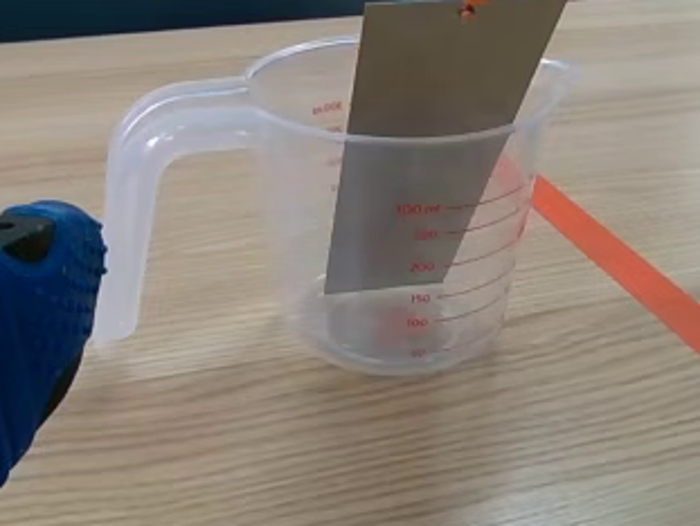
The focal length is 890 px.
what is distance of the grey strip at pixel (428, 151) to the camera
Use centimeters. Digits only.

22.0

